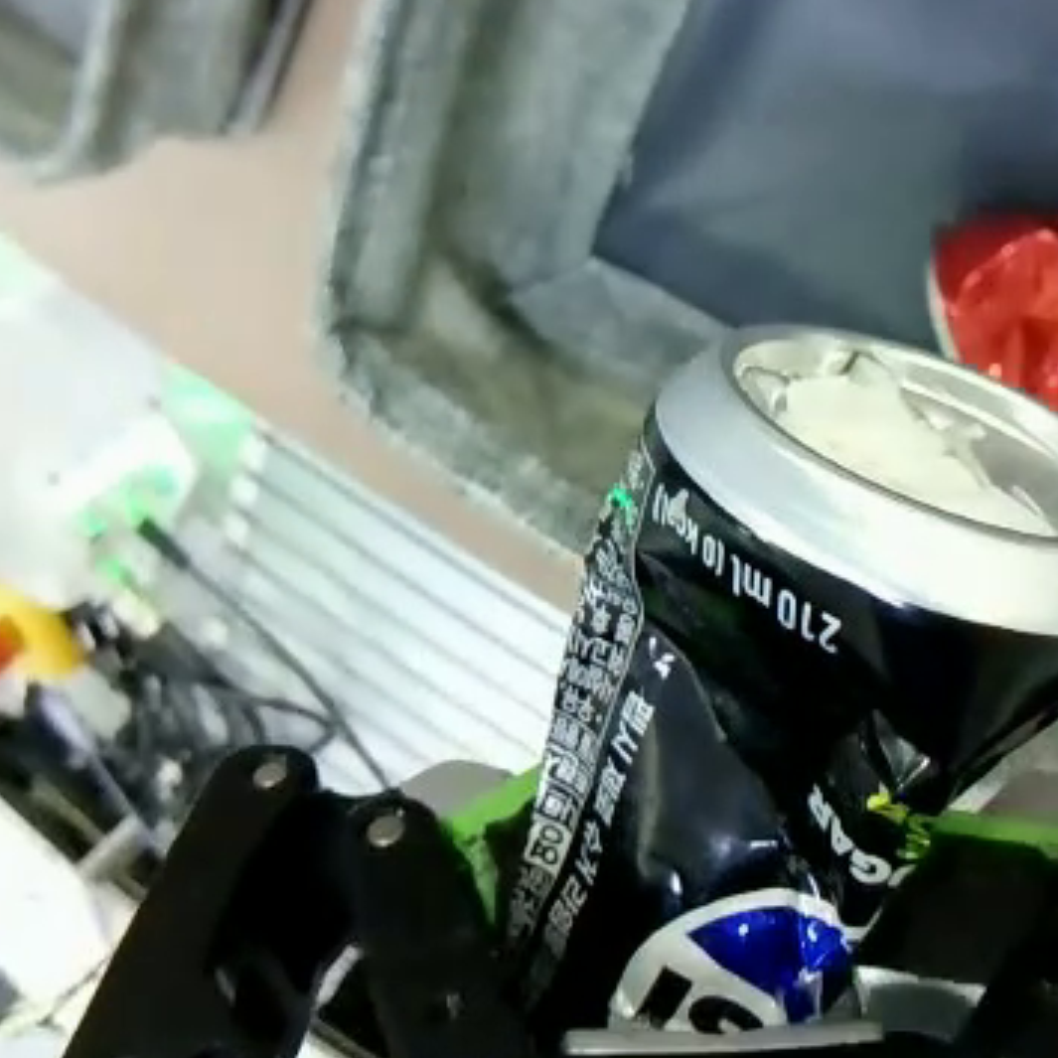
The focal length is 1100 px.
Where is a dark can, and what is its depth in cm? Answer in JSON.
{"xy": [865, 564], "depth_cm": 8.8}
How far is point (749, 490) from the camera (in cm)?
9.3
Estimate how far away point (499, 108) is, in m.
0.255
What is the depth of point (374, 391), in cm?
23.8
